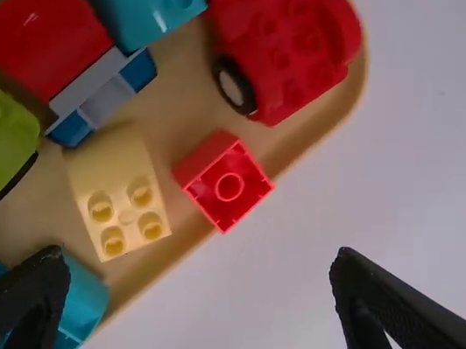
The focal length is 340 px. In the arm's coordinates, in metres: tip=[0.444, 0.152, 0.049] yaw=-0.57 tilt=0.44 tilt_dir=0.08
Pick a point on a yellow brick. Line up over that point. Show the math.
Yellow brick: pixel (119, 191)
Going straight down, the gripper lands at: (155, 204)
Gap right in the picture ~ -0.015 m
Gap up in the picture ~ 0.007 m
Picture right, in the arm's axes = (cos(yaw), sin(yaw)) = (cos(-0.57), sin(-0.57)) = (0.842, -0.540)
Picture up, in the arm's axes = (-sin(yaw), cos(yaw)) = (0.540, 0.842)
Move = gap right * picture right + gap up * picture up = -0.015 * (0.842, -0.540) + 0.007 * (0.540, 0.842) = (-0.009, 0.014) m
New position = tip + move = (0.444, 0.152) + (-0.009, 0.014) = (0.435, 0.166) m
Distance to move = sqrt((-0.009)**2 + 0.014**2) = 0.017 m
Lined up before moving (within 0.02 m)? 0.017 < 0.02, so yes
